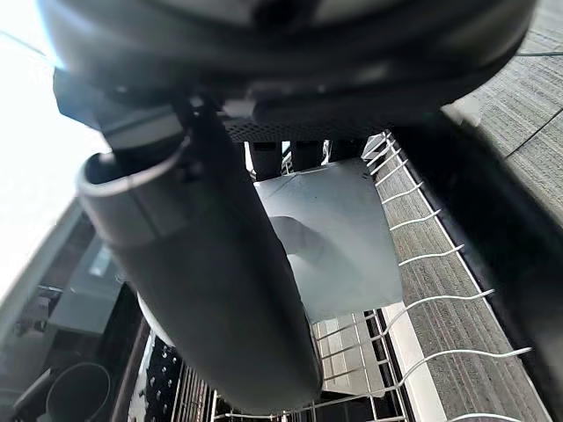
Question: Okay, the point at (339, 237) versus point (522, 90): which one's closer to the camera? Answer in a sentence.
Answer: Between the point at (339, 237) and point (522, 90), the lens is nearest to the point at (339, 237).

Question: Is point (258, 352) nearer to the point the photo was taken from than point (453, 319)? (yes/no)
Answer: yes

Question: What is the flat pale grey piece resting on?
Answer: a wire rack

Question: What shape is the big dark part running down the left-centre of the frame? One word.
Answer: Cylindrical

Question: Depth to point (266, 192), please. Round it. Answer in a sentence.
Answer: The range from the camera to point (266, 192) is 12 centimetres.

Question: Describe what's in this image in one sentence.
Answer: A close-up wrist-camera view of dark gripper parts over a wire rack, with a flat pale grey piece resting in it and a grey streaked surface to the right.

